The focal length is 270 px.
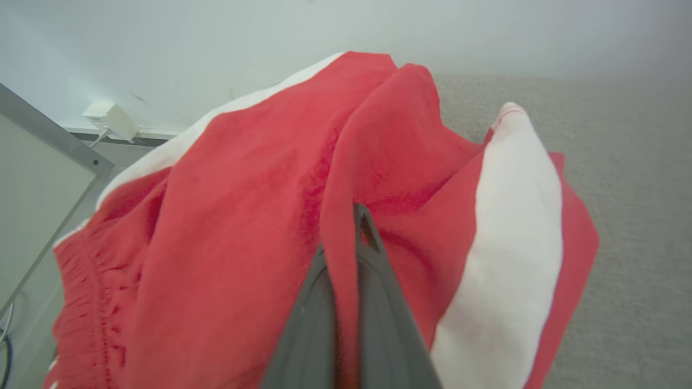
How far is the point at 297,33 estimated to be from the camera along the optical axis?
0.36m

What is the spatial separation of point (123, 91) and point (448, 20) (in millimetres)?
631

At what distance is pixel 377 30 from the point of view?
0.34m

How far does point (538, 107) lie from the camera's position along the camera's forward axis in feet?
0.61

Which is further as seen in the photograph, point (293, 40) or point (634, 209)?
point (293, 40)

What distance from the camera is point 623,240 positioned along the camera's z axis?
0.13 metres

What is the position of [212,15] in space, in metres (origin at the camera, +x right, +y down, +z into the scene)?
(-0.195, -0.274, 0.362)

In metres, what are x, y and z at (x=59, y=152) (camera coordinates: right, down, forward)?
(-0.614, -0.113, 0.518)

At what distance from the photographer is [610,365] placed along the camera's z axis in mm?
102

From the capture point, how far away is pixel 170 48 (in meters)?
0.42

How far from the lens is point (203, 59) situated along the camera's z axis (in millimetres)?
426

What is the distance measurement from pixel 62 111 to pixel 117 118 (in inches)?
7.12

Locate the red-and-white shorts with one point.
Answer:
[227,216]

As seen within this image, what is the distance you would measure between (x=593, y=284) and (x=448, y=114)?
0.14 m

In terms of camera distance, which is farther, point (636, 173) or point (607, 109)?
point (607, 109)

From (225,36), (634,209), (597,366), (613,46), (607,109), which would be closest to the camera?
(597,366)

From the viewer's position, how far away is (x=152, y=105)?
0.54m

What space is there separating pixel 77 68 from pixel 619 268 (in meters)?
0.84
